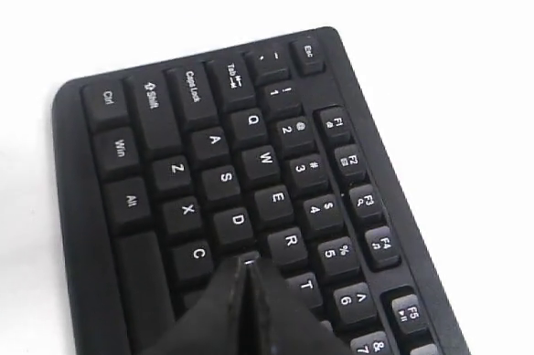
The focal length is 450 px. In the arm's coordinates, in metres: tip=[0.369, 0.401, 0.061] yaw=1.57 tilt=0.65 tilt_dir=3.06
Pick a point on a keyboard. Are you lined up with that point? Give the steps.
Keyboard: at (244, 151)
Spot straight below the gripper: (229, 317)
Gap right in the image: about 0.004 m
Gap up in the image: about 0.069 m
Image right, in the arm's axes = (cos(yaw), sin(yaw)) = (cos(1.57), sin(1.57)) = (0.001, 1.000)
Image up, in the arm's axes = (-sin(yaw), cos(yaw)) = (-1.000, 0.001)
Move = gap right * image right + gap up * image up = 0.004 * (0.001, 1.000) + 0.069 * (-1.000, 0.001) = (-0.069, 0.004) m
Goal = tip + move = (0.369, 0.401) + (-0.069, 0.004) = (0.300, 0.405) m
Distance to move = sqrt((-0.069)^2 + 0.004^2) = 0.069 m
Lined up (within 0.02 m)? 0.069 >= 0.02, so no
